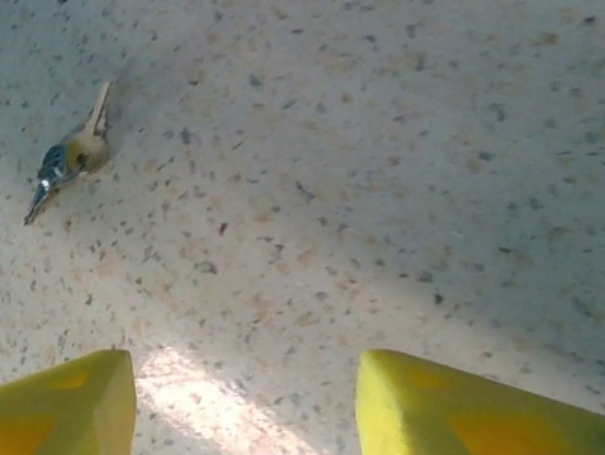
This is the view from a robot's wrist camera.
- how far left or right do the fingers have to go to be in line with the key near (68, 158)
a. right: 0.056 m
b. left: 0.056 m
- b
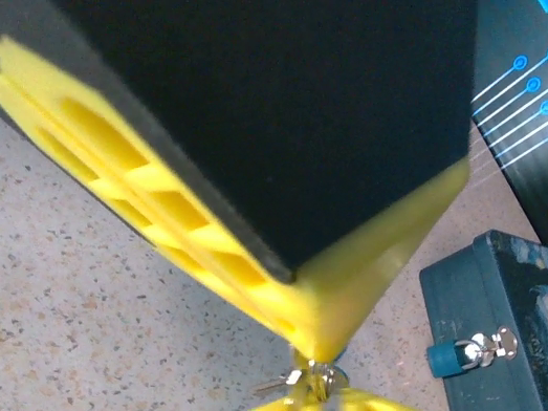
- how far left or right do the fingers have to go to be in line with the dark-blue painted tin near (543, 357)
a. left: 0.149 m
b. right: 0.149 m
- b
